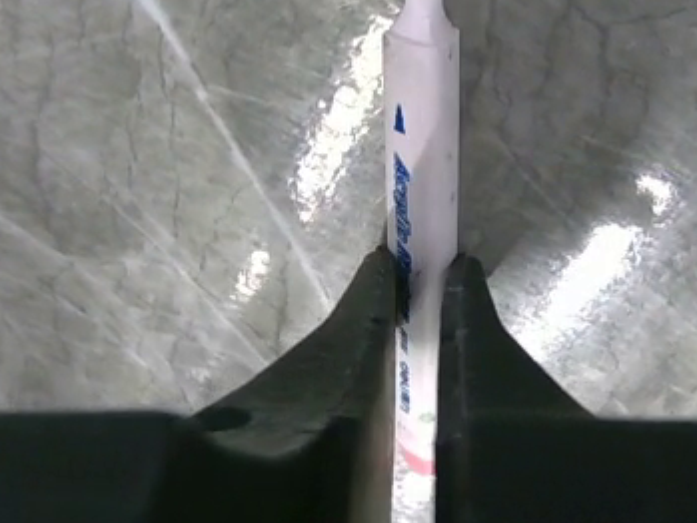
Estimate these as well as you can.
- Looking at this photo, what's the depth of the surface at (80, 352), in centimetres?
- 18.7 centimeters
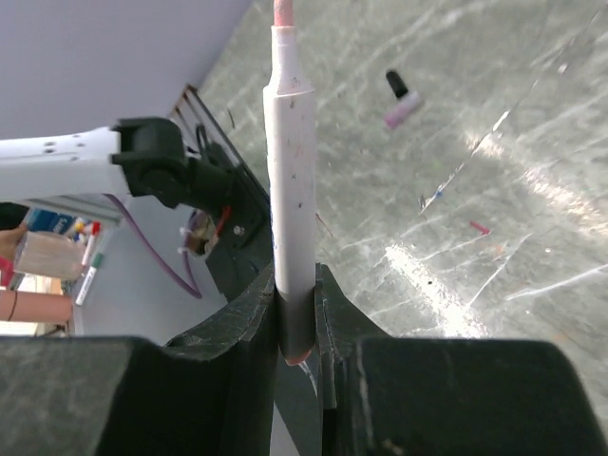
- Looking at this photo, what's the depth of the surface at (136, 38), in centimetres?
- 60.3 centimeters
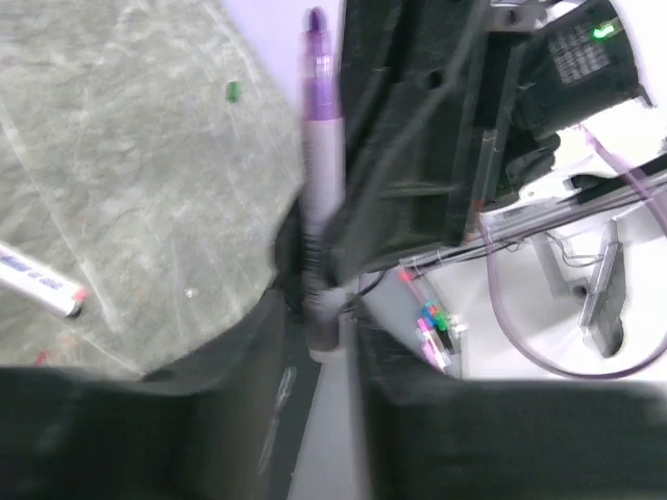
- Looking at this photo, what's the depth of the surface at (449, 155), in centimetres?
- 15.6 centimeters
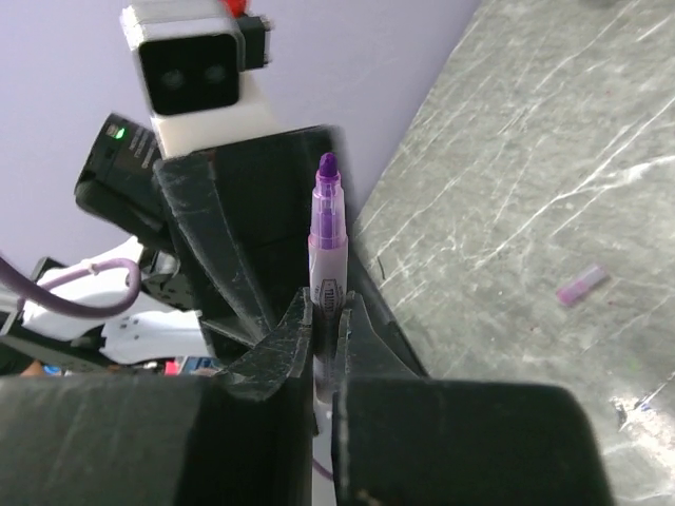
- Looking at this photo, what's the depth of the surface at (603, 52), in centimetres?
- 38.3 centimeters
